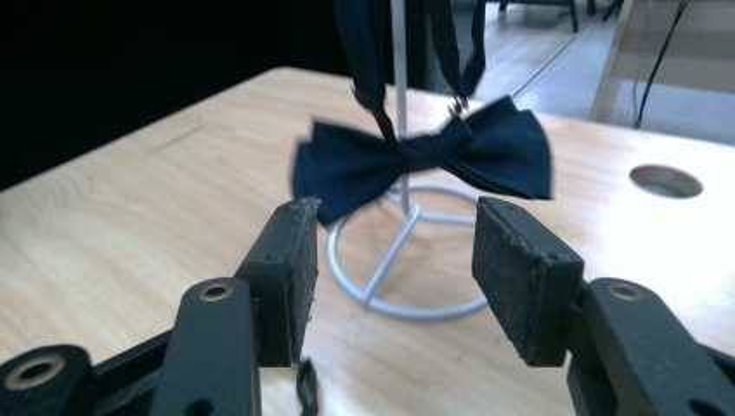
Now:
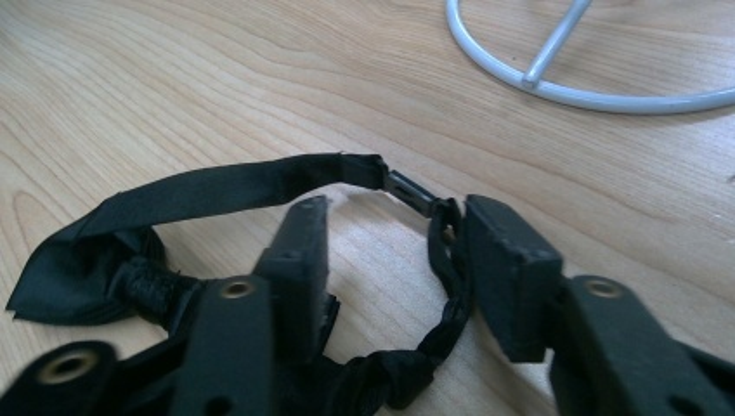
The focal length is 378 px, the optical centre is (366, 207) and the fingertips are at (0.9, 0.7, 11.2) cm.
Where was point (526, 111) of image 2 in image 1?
[363, 317]
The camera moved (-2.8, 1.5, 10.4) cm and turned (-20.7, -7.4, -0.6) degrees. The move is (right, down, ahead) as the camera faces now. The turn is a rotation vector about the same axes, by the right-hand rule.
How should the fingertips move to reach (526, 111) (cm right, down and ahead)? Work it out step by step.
Match in image 1: (363, 317)
Lens distortion: small
Without the rotation = (363, 317) rotated by (20.7, 7.4, 0.6) degrees = (411, 178)
Parallax in x = 411 - 526 = -115 px
Pixels from centre = 411 - 366 = 45 px
Depth = (focal length * move right - pixels from centre * move ahead) / parallax = (378 * (-2.8) - 45 * 10.4) / (-115) = (-1058.4 - 468) / (-115) = -1526.4 / (-115) = 13.3 cm
Right of the camera = (x - centre x) * depth / focal length = (526 - 366) * 13.3 / 378 = 5.6 cm
Down from the camera = (y - centre y) * depth / focal length = (111 - 207) * 13.3 / 378 = -3.4 cm
From the fingertips = (right, down, depth) - fingertips = (5.6, -3.4, 13.3) - (0.9, 0.7, 11.2) = (4.7, -4.1, 2.1) cm
Would closing now pinch that exact spot? no
